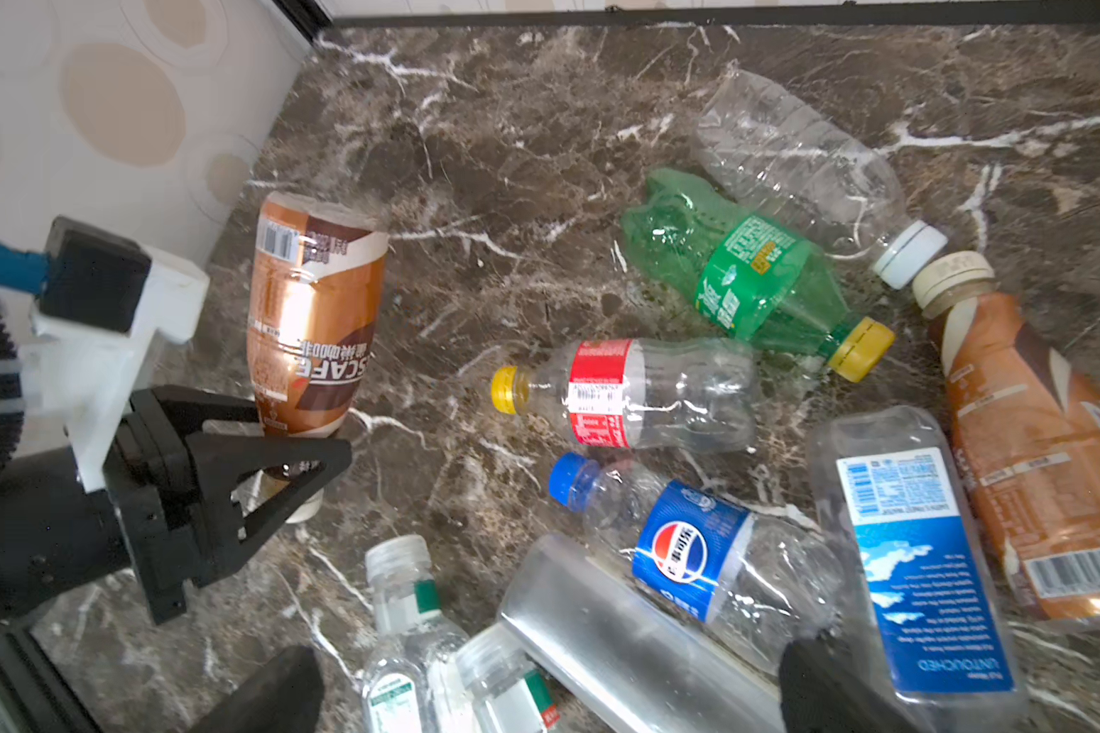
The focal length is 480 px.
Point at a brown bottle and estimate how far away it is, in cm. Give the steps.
Position in the image: (320, 248)
Endpoints: (296, 436), (326, 203)
Span in the image = √((326 - 296)² + (436 - 203)²) = 235 px
Physical span ≈ 11.2 cm
Distance = focal length × physical span / span in the image = 480 × 11.2 / 235 = 22.9 cm
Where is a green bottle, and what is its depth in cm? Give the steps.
Position in the image: (756, 278)
Endpoints: (633, 207), (882, 354)
Span in the image = √((882 - 633)² + (354 - 207)²) = 289 px
Physical span ≈ 15.4 cm
Distance = focal length × physical span / span in the image = 480 × 15.4 / 289 = 25.6 cm
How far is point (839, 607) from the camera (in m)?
0.213
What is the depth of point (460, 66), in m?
0.465
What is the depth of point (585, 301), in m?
0.353
